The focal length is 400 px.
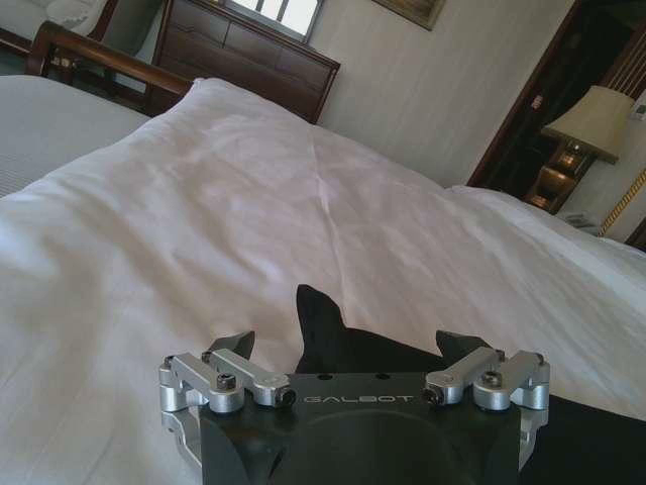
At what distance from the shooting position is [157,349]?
0.741 feet

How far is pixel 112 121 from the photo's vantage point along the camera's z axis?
1.08 meters

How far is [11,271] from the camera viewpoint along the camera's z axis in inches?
9.05

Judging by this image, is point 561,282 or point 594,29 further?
point 594,29

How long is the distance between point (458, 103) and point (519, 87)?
52.9cm

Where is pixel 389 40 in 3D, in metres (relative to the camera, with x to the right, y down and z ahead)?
(0.496, -1.623, 3.099)

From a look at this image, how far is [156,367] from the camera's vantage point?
21.5cm

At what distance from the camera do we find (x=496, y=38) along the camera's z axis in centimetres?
316.6

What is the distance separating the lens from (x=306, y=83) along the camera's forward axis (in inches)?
107.44

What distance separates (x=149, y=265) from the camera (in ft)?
0.98

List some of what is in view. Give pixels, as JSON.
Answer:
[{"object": "shirt", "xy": [325, 328]}]

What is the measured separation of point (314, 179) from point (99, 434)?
0.55 metres

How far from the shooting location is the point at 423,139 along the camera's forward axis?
346.9 cm

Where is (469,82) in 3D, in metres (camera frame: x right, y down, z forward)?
(1.198, -1.380, 3.294)

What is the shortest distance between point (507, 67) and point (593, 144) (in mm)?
1503

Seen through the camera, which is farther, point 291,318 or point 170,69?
point 170,69

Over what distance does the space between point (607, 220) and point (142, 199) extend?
2.51 meters

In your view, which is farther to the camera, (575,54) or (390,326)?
(575,54)
